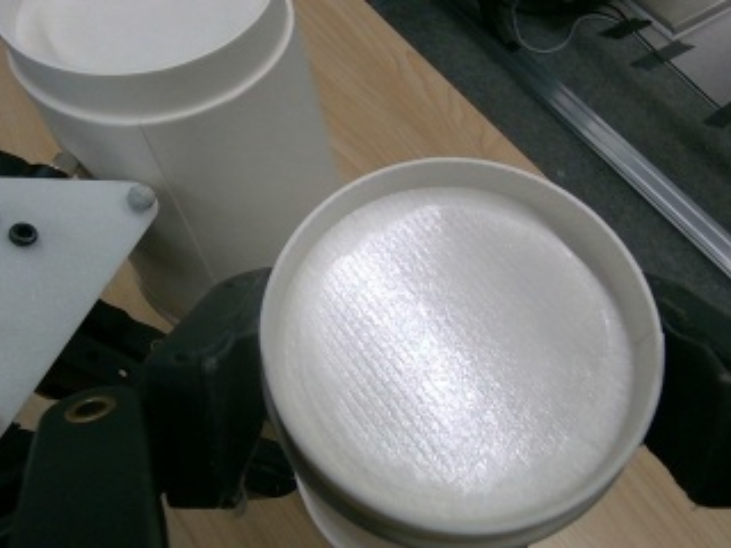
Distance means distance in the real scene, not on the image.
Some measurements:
Input: how far point [199, 514] from point [670, 231]
Output: 123.3 cm
Input: Point [1, 396] closer than point [638, 35]?
Output: yes
Input: How far apart, point to point, are point [638, 35] and point [693, 186]?
Output: 55.7 cm
Input: What's the z-distance of point [670, 231] from the camera?
Output: 115.8 cm
Input: what depth is point [199, 514] at
Output: 28.7 cm
